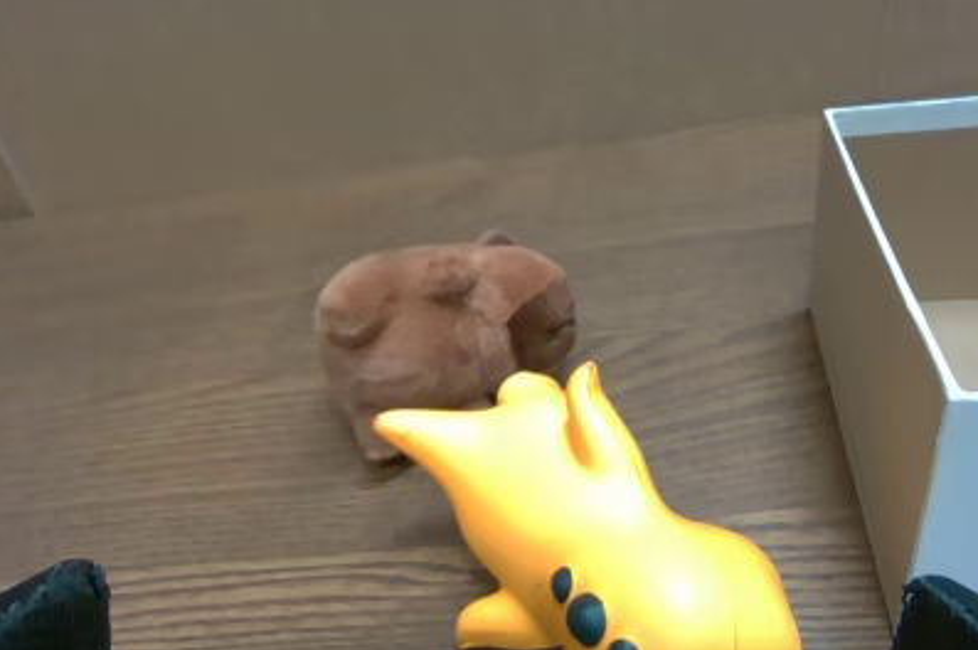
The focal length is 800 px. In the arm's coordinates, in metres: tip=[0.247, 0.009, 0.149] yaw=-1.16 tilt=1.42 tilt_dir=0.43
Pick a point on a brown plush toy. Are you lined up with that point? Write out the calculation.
Brown plush toy: pixel (444, 316)
Spot straight below the gripper: below the image
Offset right in the image ≈ -0.040 m
Offset up in the image ≈ 0.211 m
Image right, in the arm's axes = (cos(yaw), sin(yaw)) = (cos(-1.16), sin(-1.16)) = (0.399, -0.917)
Image up, in the arm's axes = (-sin(yaw), cos(yaw)) = (0.917, 0.399)
Move = offset right × image right + offset up × image up = -0.040 × (0.399, -0.917) + 0.211 × (0.917, 0.399) = (0.178, 0.121) m
Target = tip + move = (0.247, 0.009) + (0.178, 0.121) = (0.425, 0.130) m
Length of the move = √(0.178² + 0.121²) = 0.215 m
Lined up (within 0.02 m)? 0.215 ≥ 0.02, so no
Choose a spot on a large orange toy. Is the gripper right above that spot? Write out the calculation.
Large orange toy: pixel (641, 589)
Spot straight below the gripper: below the image
Offset right in the image ≈ 0.022 m
Offset up in the image ≈ 0.070 m
Image right, in the arm's axes = (cos(yaw), sin(yaw)) = (cos(-1.16), sin(-1.16)) = (0.399, -0.917)
Image up, in the arm's axes = (-sin(yaw), cos(yaw)) = (0.917, 0.399)
Move = offset right × image right + offset up × image up = 0.022 × (0.399, -0.917) + 0.070 × (0.917, 0.399) = (0.073, 0.008) m
Target = tip + move = (0.247, 0.009) + (0.073, 0.008) = (0.320, 0.017) m
Length of the move = √(0.073² + 0.008²) = 0.073 m
Lined up (within 0.02 m)? 0.073 ≥ 0.02, so no
